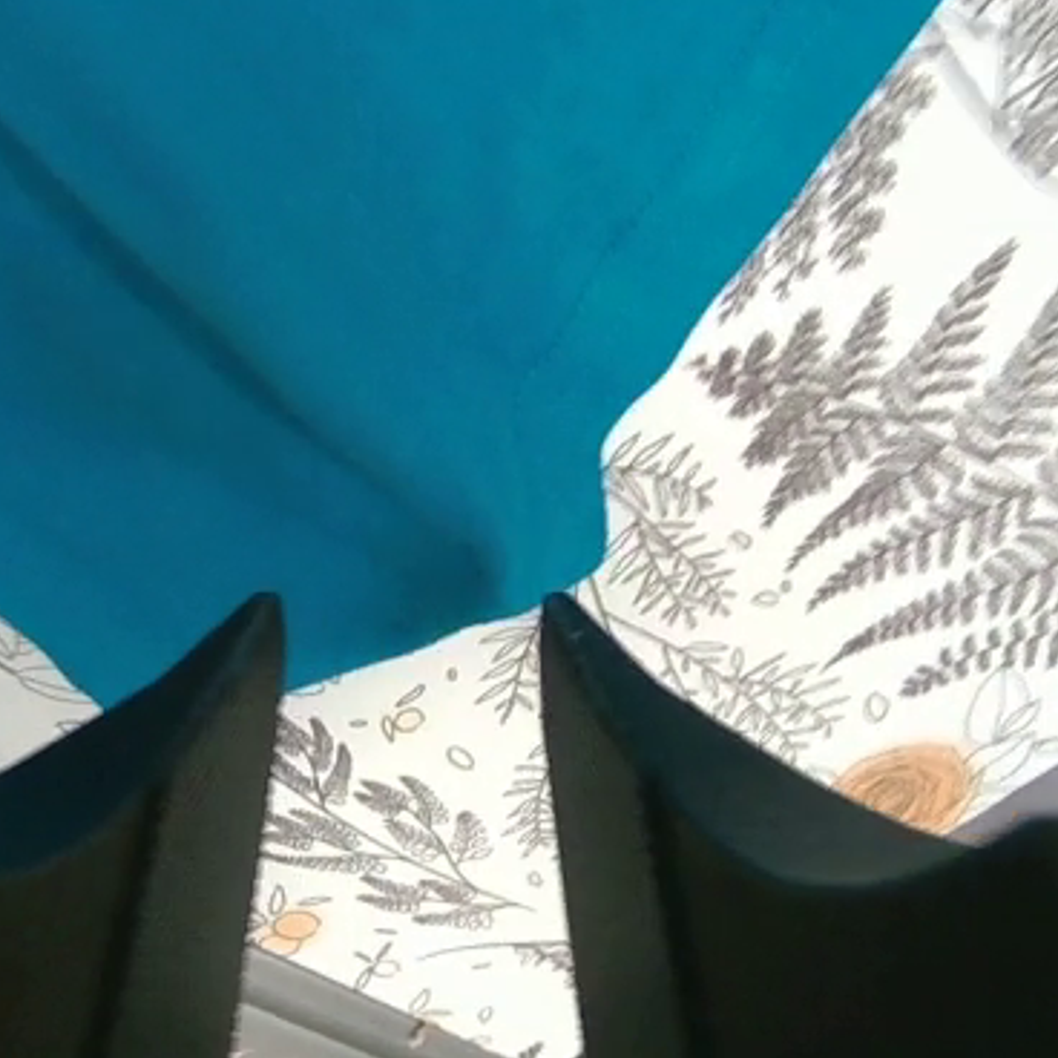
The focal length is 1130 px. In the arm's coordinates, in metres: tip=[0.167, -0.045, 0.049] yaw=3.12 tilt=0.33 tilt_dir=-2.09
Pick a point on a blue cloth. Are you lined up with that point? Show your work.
Blue cloth: pixel (179, 176)
Spot straight below the gripper: (375, 473)
Gap right in the picture ≈ -0.024 m
Gap up in the picture ≈ 0.045 m
Picture right, in the arm's axes = (cos(yaw), sin(yaw)) = (cos(3.12), sin(3.12)) = (-1.000, 0.022)
Picture up, in the arm's axes = (-sin(yaw), cos(yaw)) = (-0.022, -1.000)
Move = gap right · picture right + gap up · picture up = -0.024 · (-1.000, 0.022) + 0.045 · (-0.022, -1.000) = (0.023, -0.046) m
New position = tip + move = (0.167, -0.045) + (0.023, -0.046) = (0.190, -0.091) m
Length of the move = √(0.023² + (-0.046)²) = 0.051 m
Lined up (within 0.02 m)? 0.051 ≥ 0.02, so no
